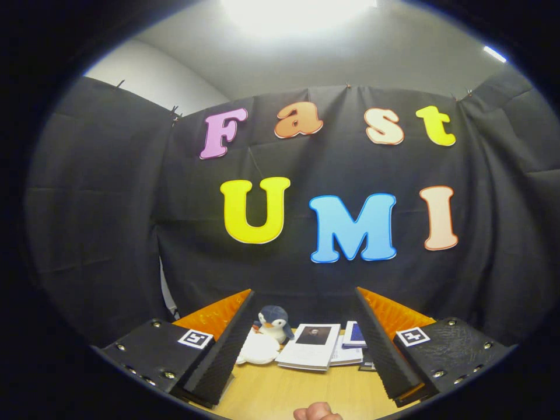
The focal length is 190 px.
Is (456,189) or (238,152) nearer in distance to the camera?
(456,189)

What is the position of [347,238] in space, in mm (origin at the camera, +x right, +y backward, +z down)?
(248, -663, 121)

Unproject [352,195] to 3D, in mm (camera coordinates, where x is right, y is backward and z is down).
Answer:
(268, -678, -64)

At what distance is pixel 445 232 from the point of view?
0.54 metres

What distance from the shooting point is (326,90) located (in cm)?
77.8

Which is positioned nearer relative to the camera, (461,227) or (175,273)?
(461,227)

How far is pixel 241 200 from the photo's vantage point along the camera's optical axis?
83.2cm

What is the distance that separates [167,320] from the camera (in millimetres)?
827

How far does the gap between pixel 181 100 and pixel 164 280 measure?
1.81 meters

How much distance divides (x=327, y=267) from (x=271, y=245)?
24.3 centimetres

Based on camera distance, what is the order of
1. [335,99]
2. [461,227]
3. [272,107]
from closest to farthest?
[461,227] < [335,99] < [272,107]

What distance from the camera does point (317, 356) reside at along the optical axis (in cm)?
38.2

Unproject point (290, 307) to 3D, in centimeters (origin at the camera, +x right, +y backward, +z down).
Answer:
(3.3, -69.3, 46.0)

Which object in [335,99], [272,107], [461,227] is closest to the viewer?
[461,227]

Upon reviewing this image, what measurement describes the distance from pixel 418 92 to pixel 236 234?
1.23m

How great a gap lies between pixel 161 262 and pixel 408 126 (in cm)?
155.3

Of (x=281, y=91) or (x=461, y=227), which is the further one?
(x=281, y=91)

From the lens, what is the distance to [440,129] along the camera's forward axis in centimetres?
55.5

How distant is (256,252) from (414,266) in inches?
25.18

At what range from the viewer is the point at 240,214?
2.703 feet

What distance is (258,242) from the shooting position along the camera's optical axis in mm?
777

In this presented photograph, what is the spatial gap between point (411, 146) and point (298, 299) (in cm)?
86.6

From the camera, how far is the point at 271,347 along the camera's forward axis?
1.396 ft
